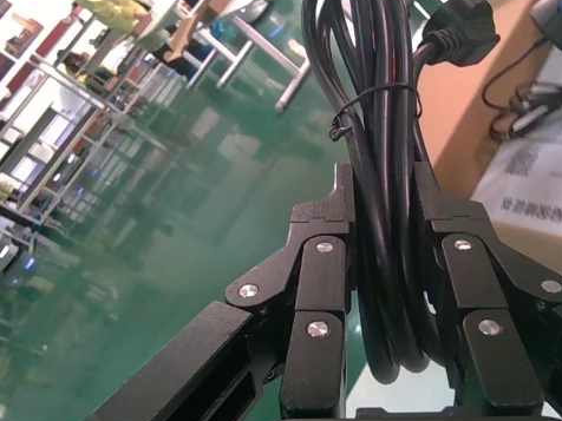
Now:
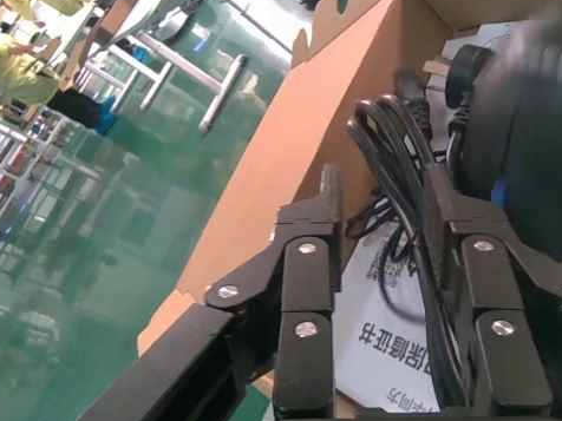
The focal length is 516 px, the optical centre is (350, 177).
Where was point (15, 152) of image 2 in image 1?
[93, 119]
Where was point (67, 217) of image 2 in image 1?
[134, 185]
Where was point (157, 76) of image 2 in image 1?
[235, 57]
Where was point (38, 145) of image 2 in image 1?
[114, 114]
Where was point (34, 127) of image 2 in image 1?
[112, 98]
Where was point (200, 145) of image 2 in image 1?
[272, 124]
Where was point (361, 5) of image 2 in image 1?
out of view
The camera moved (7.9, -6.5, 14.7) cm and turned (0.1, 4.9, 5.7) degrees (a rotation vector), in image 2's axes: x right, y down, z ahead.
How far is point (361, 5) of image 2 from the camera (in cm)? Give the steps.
Match in image 1: out of view, so can't triangulate
Depth by eye ≈ 34.8 cm
